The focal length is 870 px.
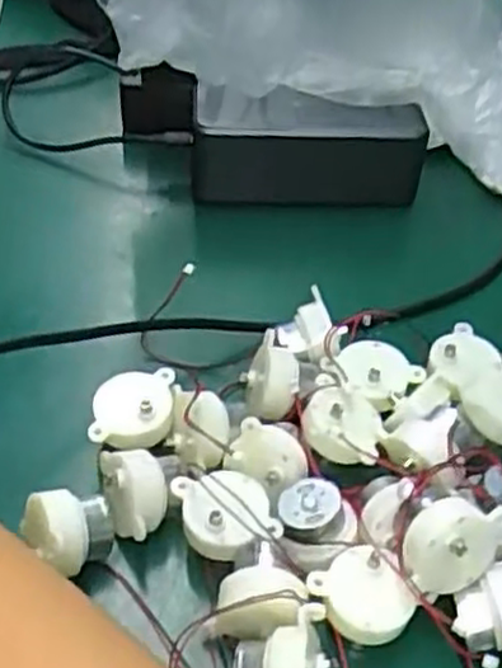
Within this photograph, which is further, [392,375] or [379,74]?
[379,74]

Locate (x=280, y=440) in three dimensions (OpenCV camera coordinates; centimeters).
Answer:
(1.2, 4.1, 34.1)

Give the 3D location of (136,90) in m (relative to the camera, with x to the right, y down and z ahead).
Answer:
(-0.069, -0.148, 0.531)

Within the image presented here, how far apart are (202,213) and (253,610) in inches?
10.31

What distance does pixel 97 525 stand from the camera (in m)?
0.323

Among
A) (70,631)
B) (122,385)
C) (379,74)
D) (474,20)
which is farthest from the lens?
(474,20)

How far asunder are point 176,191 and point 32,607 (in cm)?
29.0

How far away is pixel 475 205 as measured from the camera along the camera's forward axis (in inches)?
19.91

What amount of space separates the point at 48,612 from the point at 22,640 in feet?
0.042

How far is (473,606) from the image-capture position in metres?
0.308

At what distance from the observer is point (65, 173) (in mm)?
529

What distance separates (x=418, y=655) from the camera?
0.304 metres

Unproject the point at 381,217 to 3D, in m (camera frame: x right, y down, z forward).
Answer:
(0.076, -0.068, 0.504)

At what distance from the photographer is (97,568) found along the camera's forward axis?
33.4 centimetres

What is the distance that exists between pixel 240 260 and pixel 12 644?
280mm

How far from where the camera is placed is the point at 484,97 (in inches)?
18.51

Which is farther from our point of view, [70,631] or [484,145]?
[484,145]

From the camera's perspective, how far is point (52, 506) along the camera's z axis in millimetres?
320

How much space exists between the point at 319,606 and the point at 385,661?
34 mm

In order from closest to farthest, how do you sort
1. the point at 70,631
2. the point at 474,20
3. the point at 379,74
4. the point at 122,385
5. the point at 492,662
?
1. the point at 70,631
2. the point at 492,662
3. the point at 122,385
4. the point at 379,74
5. the point at 474,20

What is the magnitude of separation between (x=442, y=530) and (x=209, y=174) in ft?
0.897

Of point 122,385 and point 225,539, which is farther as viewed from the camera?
point 122,385

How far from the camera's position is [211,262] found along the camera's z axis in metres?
0.502
